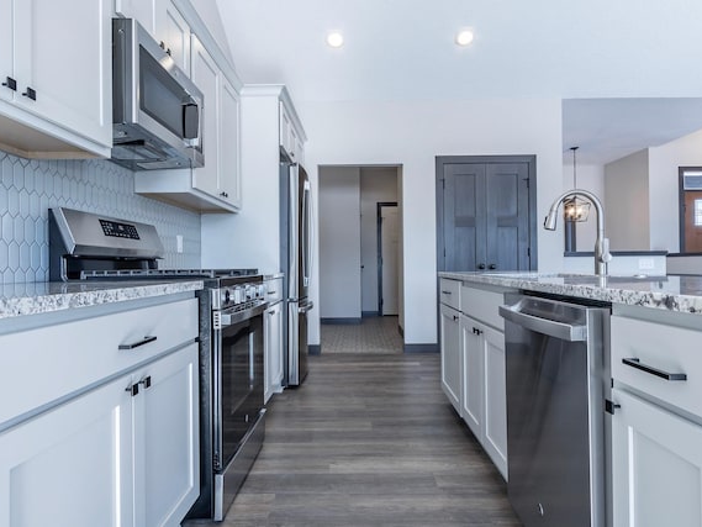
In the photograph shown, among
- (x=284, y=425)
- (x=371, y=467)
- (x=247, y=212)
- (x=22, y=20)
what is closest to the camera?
(x=22, y=20)

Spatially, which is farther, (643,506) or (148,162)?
(148,162)

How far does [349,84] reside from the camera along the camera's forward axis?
472cm

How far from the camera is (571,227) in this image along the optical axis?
8.69 meters

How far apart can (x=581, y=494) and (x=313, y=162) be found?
14.0 ft

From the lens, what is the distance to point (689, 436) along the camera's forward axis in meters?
0.78

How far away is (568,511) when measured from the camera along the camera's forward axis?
3.84 feet

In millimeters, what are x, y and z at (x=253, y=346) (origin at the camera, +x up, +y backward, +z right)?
(-395, -2177, -466)

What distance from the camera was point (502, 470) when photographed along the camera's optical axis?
1732mm

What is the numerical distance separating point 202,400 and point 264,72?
3726 millimetres

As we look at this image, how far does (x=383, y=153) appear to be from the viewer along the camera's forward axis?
4923 mm

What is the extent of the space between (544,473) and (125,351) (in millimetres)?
1206

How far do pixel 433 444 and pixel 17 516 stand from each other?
1.90 metres

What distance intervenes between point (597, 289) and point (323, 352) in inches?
158

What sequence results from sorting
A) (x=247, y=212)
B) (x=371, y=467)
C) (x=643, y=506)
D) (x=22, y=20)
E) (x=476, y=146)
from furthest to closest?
1. (x=476, y=146)
2. (x=247, y=212)
3. (x=371, y=467)
4. (x=22, y=20)
5. (x=643, y=506)

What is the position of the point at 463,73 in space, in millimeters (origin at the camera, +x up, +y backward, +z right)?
(1932, -4613, 1142)

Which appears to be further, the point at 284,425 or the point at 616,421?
the point at 284,425

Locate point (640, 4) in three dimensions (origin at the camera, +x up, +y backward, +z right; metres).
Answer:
(2.26, -3.94, 2.53)

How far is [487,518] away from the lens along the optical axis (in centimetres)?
166

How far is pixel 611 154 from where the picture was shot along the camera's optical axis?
25.3ft

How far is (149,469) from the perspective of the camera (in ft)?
4.22

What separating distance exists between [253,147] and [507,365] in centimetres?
242
